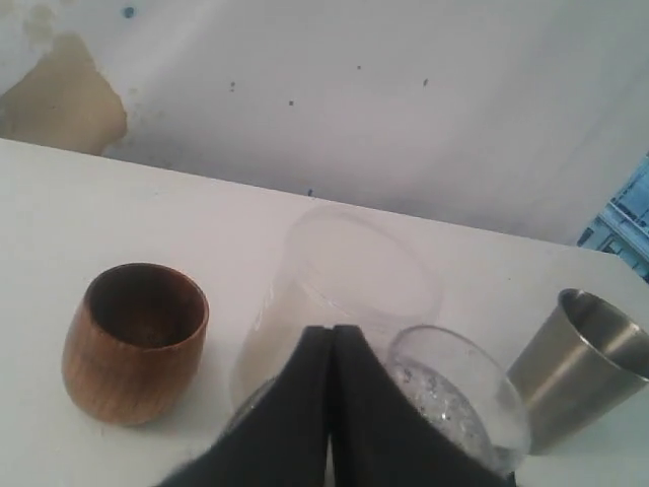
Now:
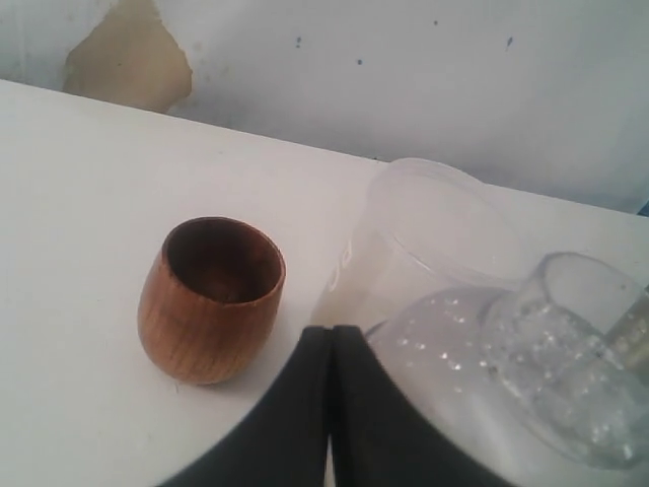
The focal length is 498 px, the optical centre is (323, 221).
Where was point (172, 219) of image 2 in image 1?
[101, 264]
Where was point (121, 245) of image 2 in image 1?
[48, 289]
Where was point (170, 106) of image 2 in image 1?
[105, 146]
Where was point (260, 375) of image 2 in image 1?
[186, 414]
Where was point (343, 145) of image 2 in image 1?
[279, 182]
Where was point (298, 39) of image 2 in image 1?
[232, 83]
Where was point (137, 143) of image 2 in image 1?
[69, 185]
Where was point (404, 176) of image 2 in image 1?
[320, 221]
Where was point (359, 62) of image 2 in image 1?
[291, 103]
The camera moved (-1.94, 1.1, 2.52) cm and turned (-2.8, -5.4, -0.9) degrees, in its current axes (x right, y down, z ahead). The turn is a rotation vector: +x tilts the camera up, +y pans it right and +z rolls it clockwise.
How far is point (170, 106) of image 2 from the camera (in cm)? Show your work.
Same point in image 1: (105, 146)
Lens distortion: small
With the camera's turn undone = (105, 146) rotated by (2.8, 5.4, 0.9) degrees = (159, 121)
Disparity in y = 121 - 106 = 15 px
Pixels from centre = 121 - 221 = -100 px
Depth = (focal length · move down - pixels from centre · move ahead) / disparity = (498 · 1.1 - (-100) · 2.52) / 15 = (547.8 - (-252)) / 15 = 799.8 / 15 = 53.3 cm
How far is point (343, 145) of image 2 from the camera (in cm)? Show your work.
Same point in image 1: (279, 182)
Lens distortion: small
With the camera's turn undone = (279, 182) rotated by (2.8, 5.4, 0.9) degrees = (327, 157)
Disparity in x = 327 - 343 = -16 px
Pixels from centre = 327 - 323 = 4 px
Depth = (focal length · move right - pixels from centre · move ahead) / disparity = (498 · (-1.94) - 4 · 2.52) / (-16) = (-966.12 - 10.08) / (-16) = -976.2 / (-16) = 61.0 cm
